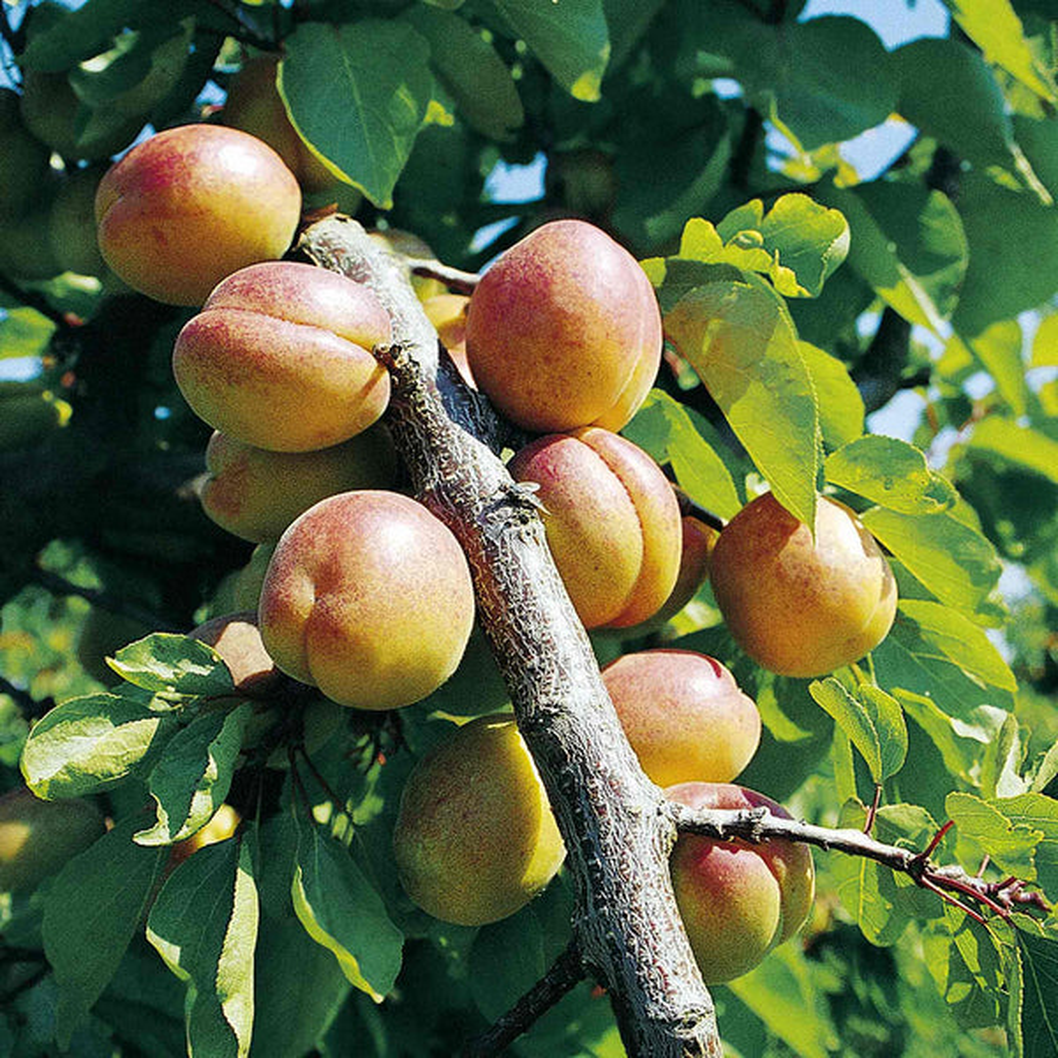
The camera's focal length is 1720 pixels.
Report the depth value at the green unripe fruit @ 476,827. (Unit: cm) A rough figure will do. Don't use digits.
thirty-seven centimetres
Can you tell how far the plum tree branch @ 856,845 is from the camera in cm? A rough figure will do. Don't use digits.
thirty-five centimetres
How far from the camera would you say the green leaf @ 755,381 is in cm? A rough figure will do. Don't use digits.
forty centimetres
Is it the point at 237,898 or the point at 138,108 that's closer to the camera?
the point at 237,898
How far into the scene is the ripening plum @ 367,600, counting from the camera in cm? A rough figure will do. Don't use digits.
thirty-five centimetres
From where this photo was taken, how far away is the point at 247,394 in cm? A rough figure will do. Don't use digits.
thirty-seven centimetres
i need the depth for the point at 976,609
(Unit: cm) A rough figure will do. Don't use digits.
forty-six centimetres
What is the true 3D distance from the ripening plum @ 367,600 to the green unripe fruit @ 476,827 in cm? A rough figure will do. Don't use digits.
six centimetres
